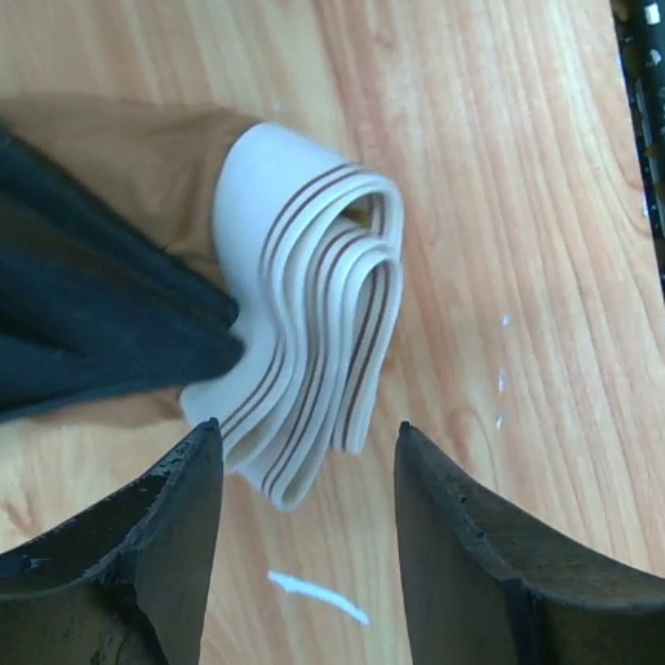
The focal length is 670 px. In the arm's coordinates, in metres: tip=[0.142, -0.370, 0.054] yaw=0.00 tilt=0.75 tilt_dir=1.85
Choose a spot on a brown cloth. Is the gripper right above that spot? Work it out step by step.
Brown cloth: at (137, 150)
Spot straight below the gripper: (333, 411)
Gap right in the image ≈ -0.057 m
Gap up in the image ≈ 0.068 m
Image right, in the arm's axes = (cos(yaw), sin(yaw)) = (cos(0.00), sin(0.00)) = (1.000, 0.000)
Image up, in the arm's axes = (-sin(yaw), cos(yaw)) = (0.000, 1.000)
Move = gap right * image right + gap up * image up = -0.057 * (1.000, 0.000) + 0.068 * (0.000, 1.000) = (-0.057, 0.068) m
New position = tip + move = (0.142, -0.370) + (-0.057, 0.068) = (0.085, -0.302) m
Distance to move = sqrt((-0.057)^2 + 0.068^2) = 0.089 m
Lined up (within 0.02 m)? 0.089 >= 0.02, so no
